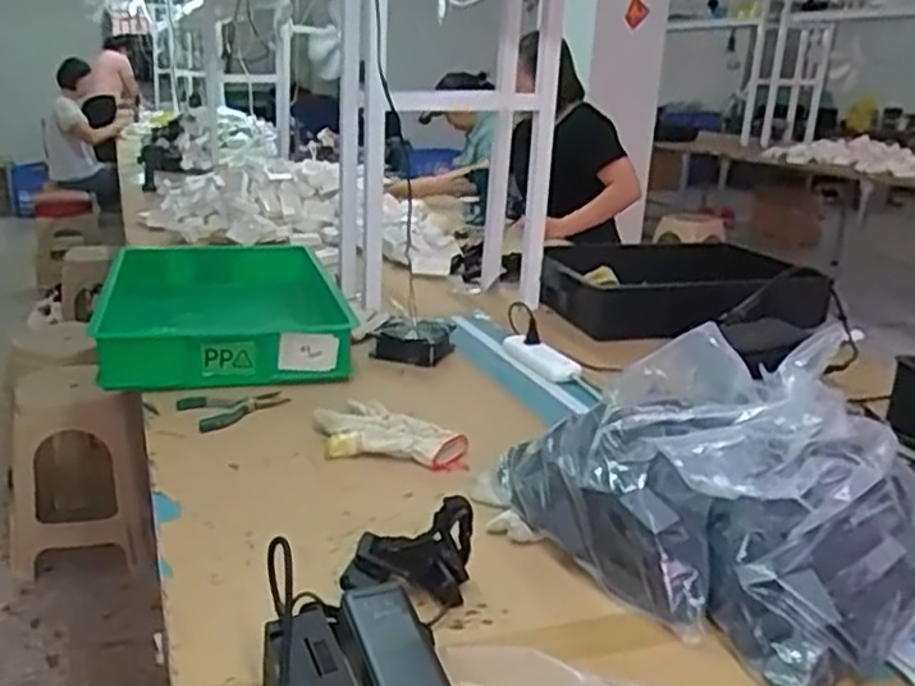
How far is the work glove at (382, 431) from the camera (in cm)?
105.4
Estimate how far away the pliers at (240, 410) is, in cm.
114.8
